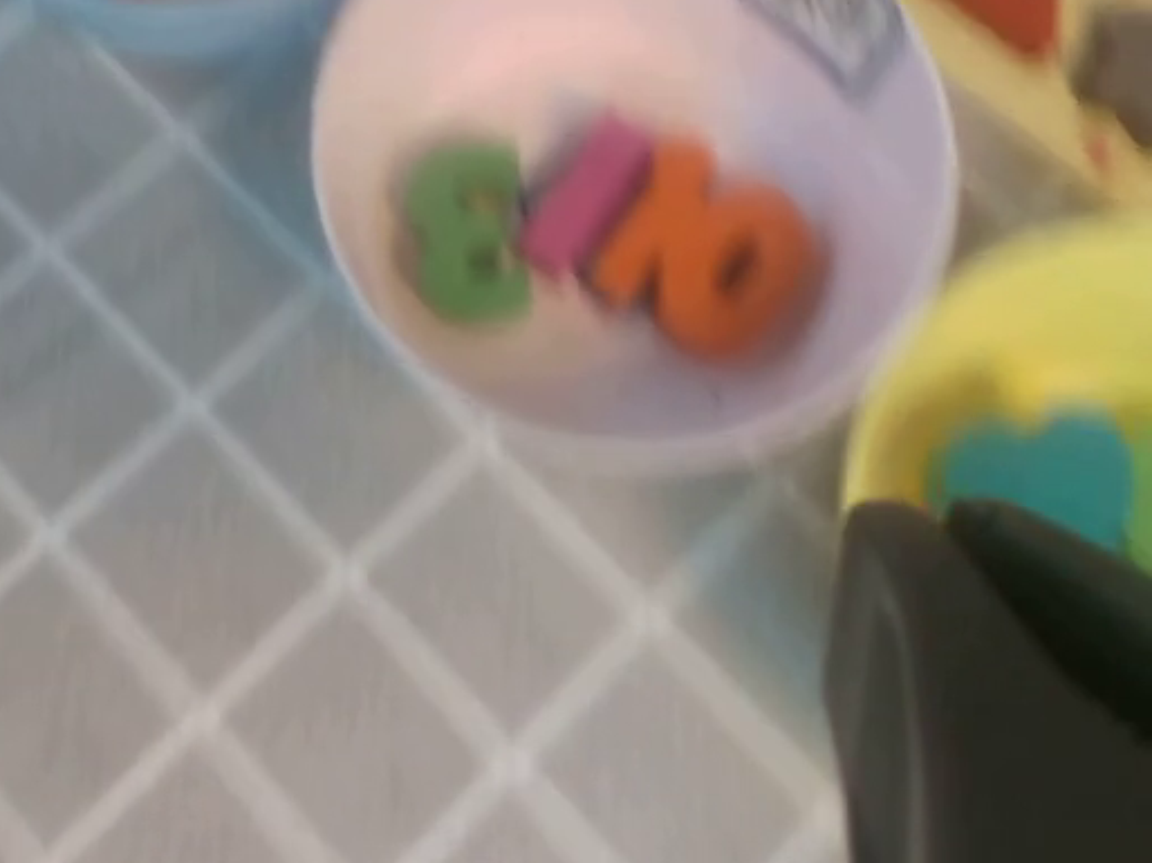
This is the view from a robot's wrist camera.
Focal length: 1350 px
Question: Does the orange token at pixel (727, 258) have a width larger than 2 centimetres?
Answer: yes

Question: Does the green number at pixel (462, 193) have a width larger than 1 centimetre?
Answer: yes

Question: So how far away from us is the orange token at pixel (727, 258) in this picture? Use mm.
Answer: 288 millimetres

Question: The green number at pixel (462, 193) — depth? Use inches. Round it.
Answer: 12 inches

